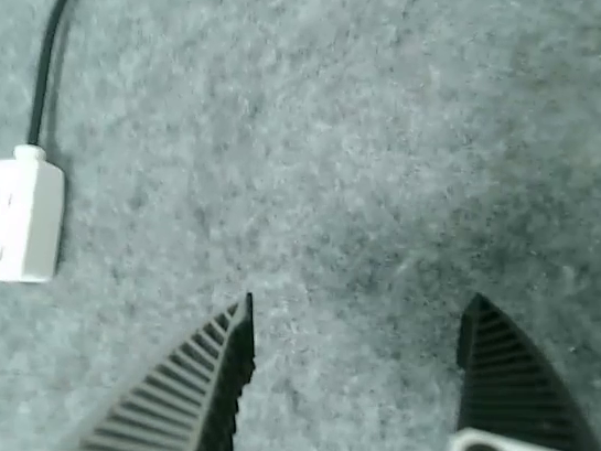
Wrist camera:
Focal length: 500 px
* **shallower of pixel (438, 44) and pixel (487, 399):** Pixel (487, 399)
* **estimated 3D distance, pixel (487, 399) to pixel (110, 49):** 206 mm
* **farthest of pixel (70, 224) and pixel (494, 409):** Pixel (70, 224)
* **pixel (110, 49) z-depth:** 219 mm
* **pixel (494, 409) to pixel (11, 116) straight line:** 230 mm
* **camera depth of pixel (193, 120):** 201 mm
* **pixel (11, 116) camera range:** 226 mm
